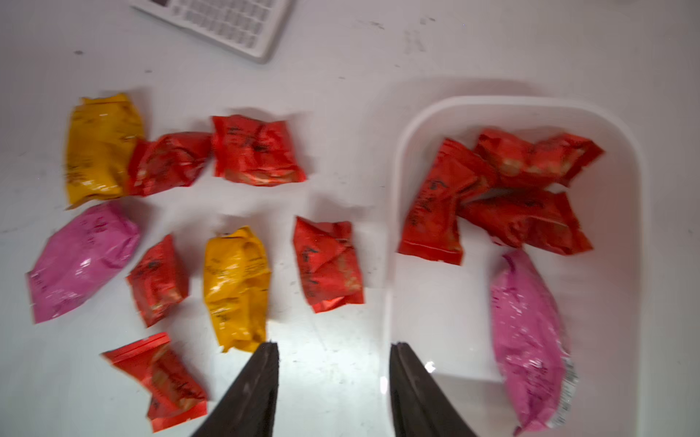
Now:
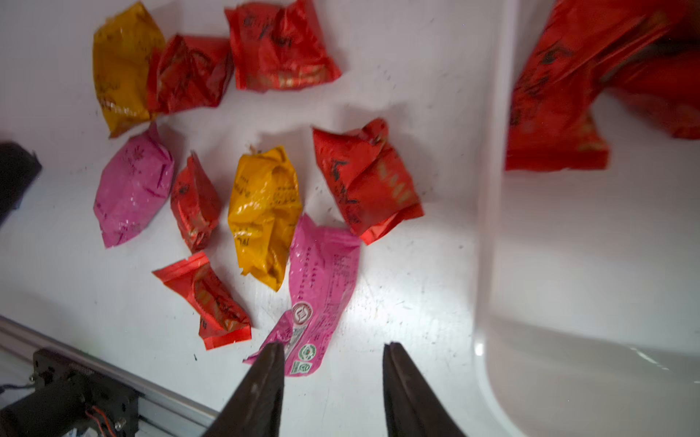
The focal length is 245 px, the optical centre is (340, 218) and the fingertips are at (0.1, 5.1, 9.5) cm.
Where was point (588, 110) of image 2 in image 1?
[455, 225]
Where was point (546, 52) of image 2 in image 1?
[432, 181]
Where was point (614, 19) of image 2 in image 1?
[466, 173]
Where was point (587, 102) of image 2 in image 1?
[452, 220]
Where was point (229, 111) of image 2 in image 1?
[201, 191]
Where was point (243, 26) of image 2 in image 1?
[227, 133]
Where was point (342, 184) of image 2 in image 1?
[308, 266]
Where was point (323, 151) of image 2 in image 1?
[300, 237]
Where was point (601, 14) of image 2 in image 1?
[460, 168]
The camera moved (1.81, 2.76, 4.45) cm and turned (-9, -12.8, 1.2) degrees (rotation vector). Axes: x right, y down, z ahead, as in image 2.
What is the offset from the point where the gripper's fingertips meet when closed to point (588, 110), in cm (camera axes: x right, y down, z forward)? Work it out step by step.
Match in image 1: (455, 225)
Lens distortion: small, but non-square pixels can throw off triangulation
Depth by eye ≈ 13.5 cm
Right of the camera ≈ 13.7 cm
Down from the camera ≈ -5.6 cm
From the fingertips = (right, down, depth) − fingertips = (13.7, -5.6, 13.5) − (0.1, 5.1, 9.5) = (13.6, -10.7, 4.0) cm
If I closed now, would that point be between the fingertips? no
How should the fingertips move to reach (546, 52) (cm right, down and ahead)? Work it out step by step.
Match in image 1: (432, 181)
Lens distortion: small, but non-square pixels can throw off triangulation
Depth by eye ≈ 13.9 cm
Right of the camera ≈ 11.7 cm
Down from the camera ≈ -8.8 cm
From the fingertips = (right, down, depth) − fingertips = (11.7, -8.8, 13.9) − (0.1, 5.1, 9.5) = (11.6, -13.9, 4.4) cm
If I closed now, would that point be between the fingertips? no
